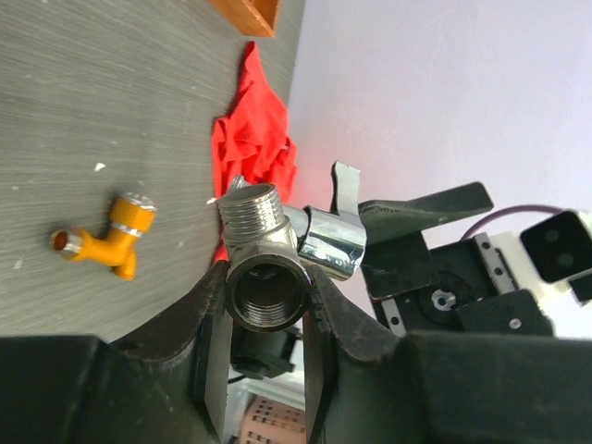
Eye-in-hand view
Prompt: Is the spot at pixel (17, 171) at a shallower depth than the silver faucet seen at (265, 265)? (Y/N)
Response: N.

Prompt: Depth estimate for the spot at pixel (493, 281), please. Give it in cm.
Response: ~28.2 cm.

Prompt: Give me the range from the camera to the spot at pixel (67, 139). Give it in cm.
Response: ~30.4 cm.

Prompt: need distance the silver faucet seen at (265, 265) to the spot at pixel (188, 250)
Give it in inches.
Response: ~16.9 in.

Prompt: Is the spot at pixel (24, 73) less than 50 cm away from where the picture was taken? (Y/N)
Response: Y.

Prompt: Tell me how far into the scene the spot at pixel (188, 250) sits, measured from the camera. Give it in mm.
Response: ~532 mm.

